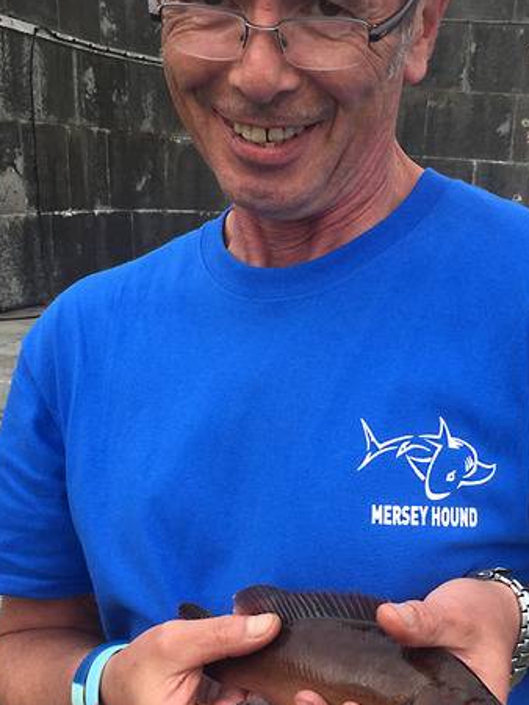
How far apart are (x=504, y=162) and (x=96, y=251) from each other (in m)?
5.62

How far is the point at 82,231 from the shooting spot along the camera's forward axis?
39.7 feet

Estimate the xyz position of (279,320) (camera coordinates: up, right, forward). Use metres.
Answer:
(0.04, 0.02, 1.32)

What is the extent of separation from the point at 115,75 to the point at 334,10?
1181 cm

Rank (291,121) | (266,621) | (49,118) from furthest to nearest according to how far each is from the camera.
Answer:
1. (49,118)
2. (291,121)
3. (266,621)

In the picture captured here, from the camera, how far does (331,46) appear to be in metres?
1.30

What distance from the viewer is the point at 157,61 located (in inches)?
526

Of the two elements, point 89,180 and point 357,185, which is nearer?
point 357,185

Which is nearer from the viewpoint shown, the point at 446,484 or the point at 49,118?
the point at 446,484

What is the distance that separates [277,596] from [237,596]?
0.16 ft

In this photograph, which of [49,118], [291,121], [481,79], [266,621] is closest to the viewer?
[266,621]

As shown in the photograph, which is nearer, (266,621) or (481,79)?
(266,621)

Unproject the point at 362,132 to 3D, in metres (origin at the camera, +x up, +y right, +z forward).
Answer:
(0.29, 0.13, 1.36)

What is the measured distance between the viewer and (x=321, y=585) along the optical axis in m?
1.23

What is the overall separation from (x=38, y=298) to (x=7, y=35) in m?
2.73

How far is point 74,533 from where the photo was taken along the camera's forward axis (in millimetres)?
1480

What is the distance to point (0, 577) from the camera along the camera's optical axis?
1.47m

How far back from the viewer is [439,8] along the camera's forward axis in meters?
1.43

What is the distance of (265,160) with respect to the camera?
4.45 ft

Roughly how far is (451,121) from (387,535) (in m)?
13.3

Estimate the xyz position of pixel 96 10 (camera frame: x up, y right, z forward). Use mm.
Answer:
(3943, -1930, 12046)

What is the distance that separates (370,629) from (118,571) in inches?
14.6

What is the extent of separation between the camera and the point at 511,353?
3.99ft
